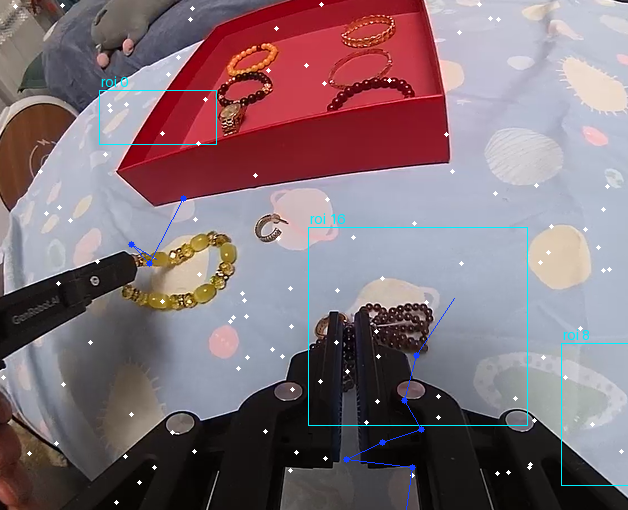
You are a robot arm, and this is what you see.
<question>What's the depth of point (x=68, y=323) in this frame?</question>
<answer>The camera is 24.9 cm from point (x=68, y=323).</answer>
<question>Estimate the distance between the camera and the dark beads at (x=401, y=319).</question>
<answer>The depth is 15.4 cm.</answer>
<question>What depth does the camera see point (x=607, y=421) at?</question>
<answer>Estimated at 9.4 cm.</answer>
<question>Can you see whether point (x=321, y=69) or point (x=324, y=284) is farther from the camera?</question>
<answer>Point (x=321, y=69) is further.</answer>
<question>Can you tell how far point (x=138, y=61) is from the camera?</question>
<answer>That's 89.3 cm.</answer>
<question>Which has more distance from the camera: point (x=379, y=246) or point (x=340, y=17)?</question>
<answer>Farther: point (x=340, y=17)</answer>
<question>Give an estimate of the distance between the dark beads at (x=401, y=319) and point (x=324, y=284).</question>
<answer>About 4.6 cm apart.</answer>
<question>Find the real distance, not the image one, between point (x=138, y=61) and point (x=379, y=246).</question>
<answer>Around 112.2 cm.</answer>
